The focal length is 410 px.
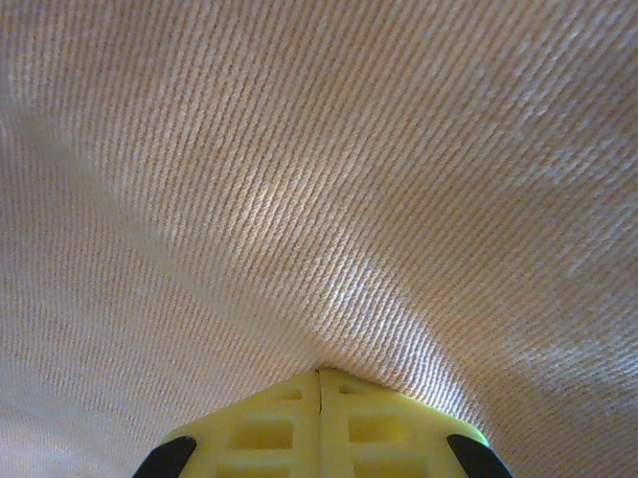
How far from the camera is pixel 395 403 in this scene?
74 mm

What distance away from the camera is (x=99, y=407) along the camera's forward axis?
0.133 meters

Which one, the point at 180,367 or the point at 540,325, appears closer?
the point at 540,325

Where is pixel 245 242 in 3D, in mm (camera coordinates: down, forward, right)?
(1, 80, -14)

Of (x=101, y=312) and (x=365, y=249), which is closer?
(x=365, y=249)

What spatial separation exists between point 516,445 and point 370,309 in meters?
0.045

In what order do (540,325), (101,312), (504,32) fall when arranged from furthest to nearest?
(101,312) → (540,325) → (504,32)

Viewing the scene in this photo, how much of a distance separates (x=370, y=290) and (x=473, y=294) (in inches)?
0.71

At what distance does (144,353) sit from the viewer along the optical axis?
0.109 metres

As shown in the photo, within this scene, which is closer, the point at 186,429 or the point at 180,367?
the point at 186,429

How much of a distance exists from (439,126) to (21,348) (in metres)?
0.140

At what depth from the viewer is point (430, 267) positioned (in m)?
0.071

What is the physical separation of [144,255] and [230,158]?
0.035 metres

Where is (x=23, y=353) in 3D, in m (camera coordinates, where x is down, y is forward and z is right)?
(0.036, 0.128, -0.094)

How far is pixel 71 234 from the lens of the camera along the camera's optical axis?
0.304 feet

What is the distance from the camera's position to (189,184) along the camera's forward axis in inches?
3.00

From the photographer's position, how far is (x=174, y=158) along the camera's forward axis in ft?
0.244

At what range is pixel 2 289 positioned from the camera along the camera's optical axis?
0.368ft

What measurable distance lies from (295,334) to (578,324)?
0.175 ft

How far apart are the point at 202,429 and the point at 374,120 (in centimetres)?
5.6

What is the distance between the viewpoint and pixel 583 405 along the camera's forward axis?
0.252ft

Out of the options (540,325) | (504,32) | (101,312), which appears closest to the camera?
(504,32)

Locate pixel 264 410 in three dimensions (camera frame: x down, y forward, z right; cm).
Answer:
(3.0, 7.2, -1.0)
